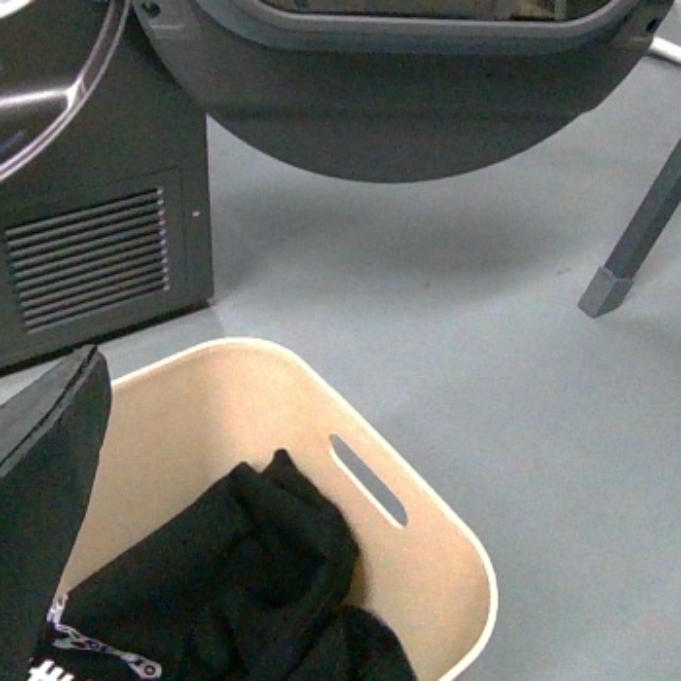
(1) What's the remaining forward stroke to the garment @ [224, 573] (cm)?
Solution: 23.4 cm.
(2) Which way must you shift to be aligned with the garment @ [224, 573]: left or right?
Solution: Left.
